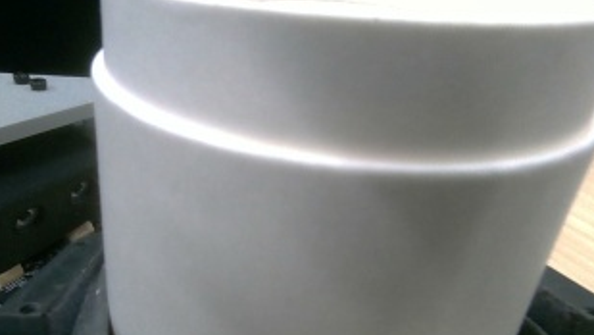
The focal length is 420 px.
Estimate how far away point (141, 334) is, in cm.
6.1
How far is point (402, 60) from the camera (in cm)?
3.6
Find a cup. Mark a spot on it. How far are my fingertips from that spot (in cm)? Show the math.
Where the fingertips would meet: at (278, 247), depth ≈ 11.2 cm
Cup: at (348, 282), depth ≈ 4.6 cm
Ahead = object depth − fingertip depth = 4.6 − 11.2 = -6.6 cm
Right of the fingertips ≈ 0.2 cm
Down from the fingertips ≈ 0.0 cm
Total distance = √(ahead² + right² + down²) = √((-6.6)² + 0.2² + 0.0²) = 6.6 cm
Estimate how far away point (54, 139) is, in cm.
13.5
